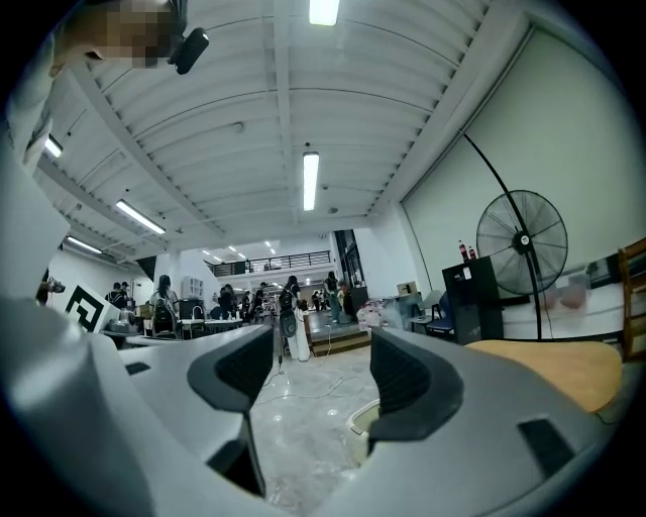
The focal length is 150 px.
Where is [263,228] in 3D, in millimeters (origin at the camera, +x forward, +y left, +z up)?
(3562, 1396, 642)

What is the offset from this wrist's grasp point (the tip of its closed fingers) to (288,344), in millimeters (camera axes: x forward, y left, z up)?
(2634, 648, -1735)

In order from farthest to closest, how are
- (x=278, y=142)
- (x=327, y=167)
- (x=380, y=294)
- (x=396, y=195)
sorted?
(x=380, y=294)
(x=396, y=195)
(x=327, y=167)
(x=278, y=142)

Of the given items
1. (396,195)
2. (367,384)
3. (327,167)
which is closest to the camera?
(367,384)

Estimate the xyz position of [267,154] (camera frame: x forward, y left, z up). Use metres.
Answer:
(1.761, 0.709, 1.335)

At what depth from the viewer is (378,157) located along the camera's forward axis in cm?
207.2

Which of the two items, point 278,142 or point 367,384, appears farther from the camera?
point 278,142

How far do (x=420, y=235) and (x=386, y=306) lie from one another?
1465 mm

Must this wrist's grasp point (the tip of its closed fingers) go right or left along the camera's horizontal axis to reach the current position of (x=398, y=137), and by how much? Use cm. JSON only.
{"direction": "right", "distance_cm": 111.1}

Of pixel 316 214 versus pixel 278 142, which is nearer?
pixel 278 142

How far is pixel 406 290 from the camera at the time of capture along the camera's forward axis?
8.568 feet

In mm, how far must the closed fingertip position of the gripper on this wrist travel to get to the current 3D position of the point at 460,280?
1709

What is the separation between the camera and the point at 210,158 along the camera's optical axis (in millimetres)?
1538

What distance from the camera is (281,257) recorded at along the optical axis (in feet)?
18.048

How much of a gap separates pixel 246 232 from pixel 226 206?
1.032 metres

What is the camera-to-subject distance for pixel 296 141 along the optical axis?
5.470 feet

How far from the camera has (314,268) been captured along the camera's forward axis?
546.3 centimetres

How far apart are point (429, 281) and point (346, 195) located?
2.283 m

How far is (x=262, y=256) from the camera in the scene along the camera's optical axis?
540.1cm

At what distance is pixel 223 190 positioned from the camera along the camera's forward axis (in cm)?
215.1

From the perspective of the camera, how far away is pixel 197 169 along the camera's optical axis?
1610 millimetres

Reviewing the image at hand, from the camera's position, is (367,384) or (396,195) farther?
(396,195)

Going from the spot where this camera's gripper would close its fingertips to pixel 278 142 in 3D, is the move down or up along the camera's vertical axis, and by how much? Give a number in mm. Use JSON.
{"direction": "up", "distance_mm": 1462}

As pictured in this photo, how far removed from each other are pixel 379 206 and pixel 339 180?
128.0cm

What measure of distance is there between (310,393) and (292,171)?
2827mm

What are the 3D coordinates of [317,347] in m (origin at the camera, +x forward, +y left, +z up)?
(2.593, 0.069, -1.739)

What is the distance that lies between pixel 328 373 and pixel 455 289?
5.987 ft
